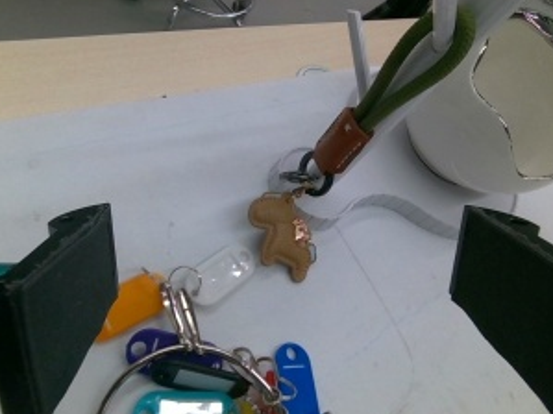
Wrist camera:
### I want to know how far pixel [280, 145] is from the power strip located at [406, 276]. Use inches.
Can't see any power strip.

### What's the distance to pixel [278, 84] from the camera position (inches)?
12.7in.

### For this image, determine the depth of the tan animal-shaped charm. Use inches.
9.5in.

